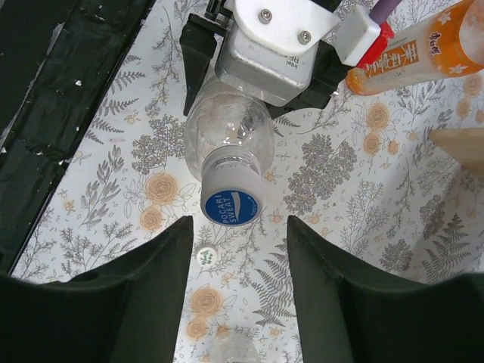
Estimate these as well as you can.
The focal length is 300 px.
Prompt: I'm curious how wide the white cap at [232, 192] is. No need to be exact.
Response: approximately 3 centimetres

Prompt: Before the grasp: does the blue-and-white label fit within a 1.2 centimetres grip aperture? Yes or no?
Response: no

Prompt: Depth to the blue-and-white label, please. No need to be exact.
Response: approximately 14 centimetres

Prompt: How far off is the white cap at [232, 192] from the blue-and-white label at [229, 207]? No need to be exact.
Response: approximately 1 centimetre

